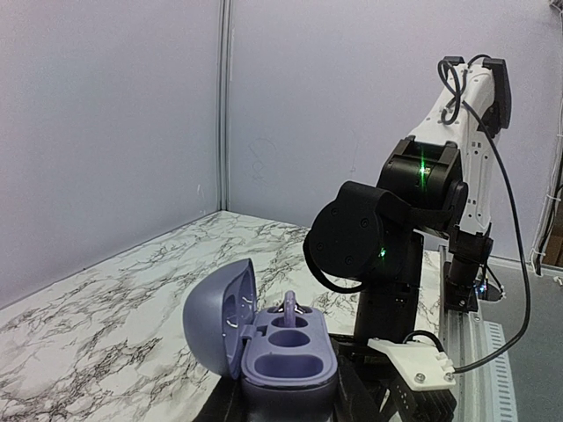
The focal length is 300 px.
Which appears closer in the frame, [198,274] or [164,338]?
[164,338]

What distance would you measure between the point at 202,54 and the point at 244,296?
933mm

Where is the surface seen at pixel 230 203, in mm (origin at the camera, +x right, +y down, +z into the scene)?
(-204, -47, 1053)

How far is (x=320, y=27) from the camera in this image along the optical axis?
0.733 meters

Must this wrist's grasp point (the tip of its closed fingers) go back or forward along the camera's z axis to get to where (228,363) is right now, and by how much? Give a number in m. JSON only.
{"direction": "back", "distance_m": 0.023}

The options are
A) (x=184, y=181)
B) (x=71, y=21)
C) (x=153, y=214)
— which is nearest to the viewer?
(x=71, y=21)

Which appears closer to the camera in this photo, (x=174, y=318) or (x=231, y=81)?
(x=174, y=318)

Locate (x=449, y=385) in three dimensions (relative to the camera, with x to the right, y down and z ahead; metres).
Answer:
(0.110, 0.113, 0.157)

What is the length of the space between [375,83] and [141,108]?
0.622m

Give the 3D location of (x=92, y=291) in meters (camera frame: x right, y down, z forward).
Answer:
(-0.383, 0.147, 0.488)

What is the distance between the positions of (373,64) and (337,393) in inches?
31.80

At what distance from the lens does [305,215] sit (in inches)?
36.45

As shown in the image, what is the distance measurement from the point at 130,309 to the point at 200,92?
678 millimetres

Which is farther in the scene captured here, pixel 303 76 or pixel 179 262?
pixel 303 76

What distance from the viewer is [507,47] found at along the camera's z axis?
52.1 cm

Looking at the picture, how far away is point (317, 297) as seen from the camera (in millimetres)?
525

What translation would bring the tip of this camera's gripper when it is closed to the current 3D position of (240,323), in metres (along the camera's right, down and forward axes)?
(-0.016, -0.018, 0.001)

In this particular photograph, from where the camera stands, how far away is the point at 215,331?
0.069 meters

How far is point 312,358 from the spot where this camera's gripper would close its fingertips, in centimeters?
2.0

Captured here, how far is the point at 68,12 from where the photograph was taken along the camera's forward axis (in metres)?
0.417

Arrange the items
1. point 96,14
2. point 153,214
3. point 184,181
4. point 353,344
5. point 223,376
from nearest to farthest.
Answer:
point 223,376 → point 353,344 → point 96,14 → point 153,214 → point 184,181

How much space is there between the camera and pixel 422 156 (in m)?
0.266

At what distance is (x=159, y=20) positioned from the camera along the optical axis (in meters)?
0.642

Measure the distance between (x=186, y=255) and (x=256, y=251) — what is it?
0.167m

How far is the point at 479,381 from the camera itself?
307 millimetres

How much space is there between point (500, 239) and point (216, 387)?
2.725 feet

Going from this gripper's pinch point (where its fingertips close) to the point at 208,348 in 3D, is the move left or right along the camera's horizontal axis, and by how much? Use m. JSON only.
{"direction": "left", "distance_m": 0.021}
